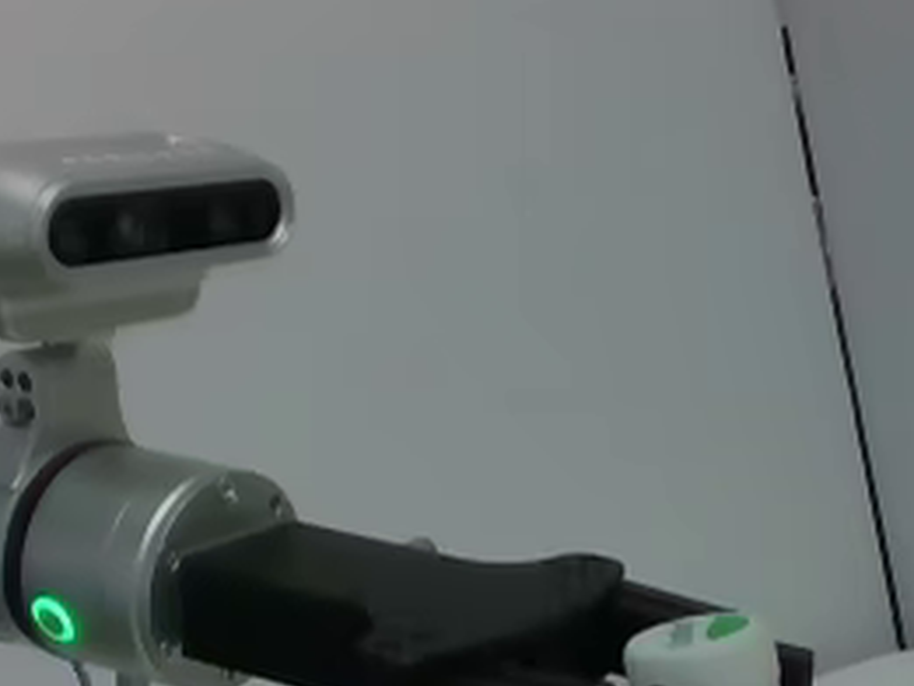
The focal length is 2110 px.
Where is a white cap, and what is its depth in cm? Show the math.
Position in the image: (716, 656)
Endpoints: (628, 665), (779, 665)
Apparent span = 779 - 628 = 151 px
Physical span: about 3.2 cm
Depth = focal length * physical span / apparent span = 2110 * 3.2 / 151 = 44.7 cm
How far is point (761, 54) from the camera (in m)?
1.022
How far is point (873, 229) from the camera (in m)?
1.005
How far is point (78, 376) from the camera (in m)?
0.532
